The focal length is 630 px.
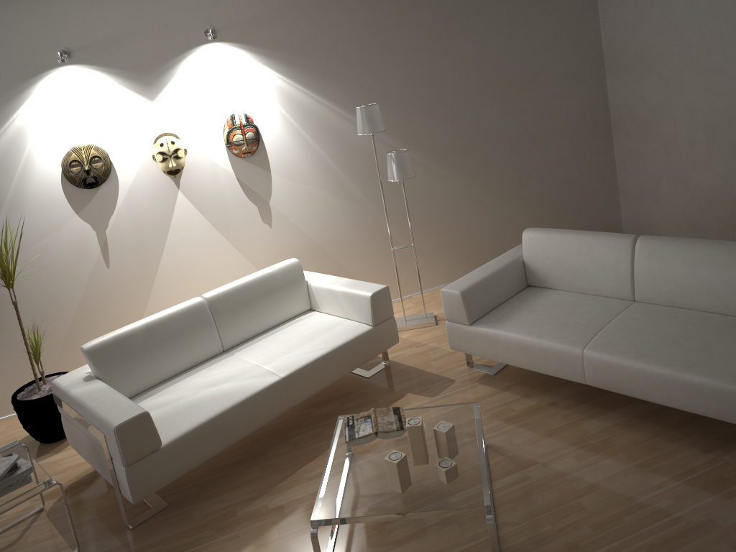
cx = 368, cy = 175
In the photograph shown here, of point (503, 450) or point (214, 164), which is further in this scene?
point (214, 164)

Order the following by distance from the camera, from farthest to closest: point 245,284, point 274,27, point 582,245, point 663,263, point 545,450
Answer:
point 274,27
point 245,284
point 582,245
point 663,263
point 545,450

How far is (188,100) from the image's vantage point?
4.54 meters

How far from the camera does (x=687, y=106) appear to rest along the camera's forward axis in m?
4.87

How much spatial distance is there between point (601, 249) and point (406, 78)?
2.14 m

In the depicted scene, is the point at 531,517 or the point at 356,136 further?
the point at 356,136

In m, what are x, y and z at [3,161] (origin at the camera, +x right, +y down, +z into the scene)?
(-2.43, -0.09, 4.21)

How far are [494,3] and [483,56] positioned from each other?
44cm

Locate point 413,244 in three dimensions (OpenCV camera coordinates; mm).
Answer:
(333, 506, 4585)

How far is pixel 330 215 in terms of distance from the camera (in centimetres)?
497

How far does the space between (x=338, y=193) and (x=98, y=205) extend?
175cm

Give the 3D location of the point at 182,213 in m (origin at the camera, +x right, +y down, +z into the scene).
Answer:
(-1.36, 0.28, 4.61)

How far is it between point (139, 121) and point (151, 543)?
8.77ft

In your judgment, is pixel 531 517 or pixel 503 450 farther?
pixel 503 450

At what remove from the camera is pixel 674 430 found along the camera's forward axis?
297cm

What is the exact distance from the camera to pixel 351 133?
4.96 metres

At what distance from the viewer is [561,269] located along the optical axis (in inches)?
150

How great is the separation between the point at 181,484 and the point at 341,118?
274 centimetres

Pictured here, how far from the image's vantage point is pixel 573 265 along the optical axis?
147 inches

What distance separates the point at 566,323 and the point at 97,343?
253cm

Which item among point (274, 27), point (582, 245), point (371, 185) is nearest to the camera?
point (582, 245)

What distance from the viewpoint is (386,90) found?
16.4ft

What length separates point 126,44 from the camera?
4.37 meters
